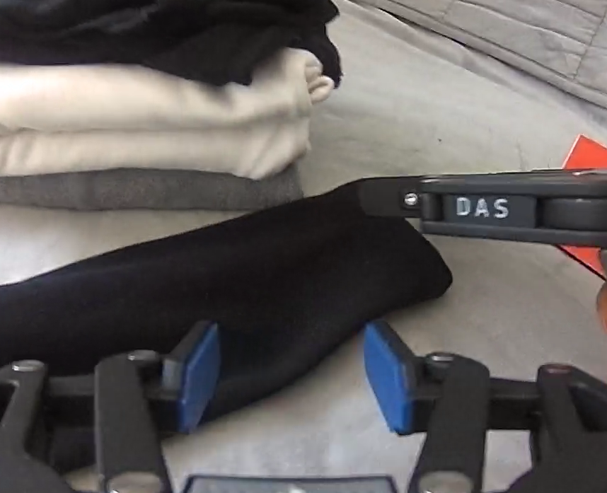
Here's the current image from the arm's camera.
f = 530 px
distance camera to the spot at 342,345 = 0.216 m
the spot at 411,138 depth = 0.352 m
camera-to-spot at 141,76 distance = 0.210 m
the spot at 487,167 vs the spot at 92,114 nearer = the spot at 92,114
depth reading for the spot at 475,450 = 0.072 m
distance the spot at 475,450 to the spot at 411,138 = 0.303 m
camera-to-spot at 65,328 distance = 0.183 m
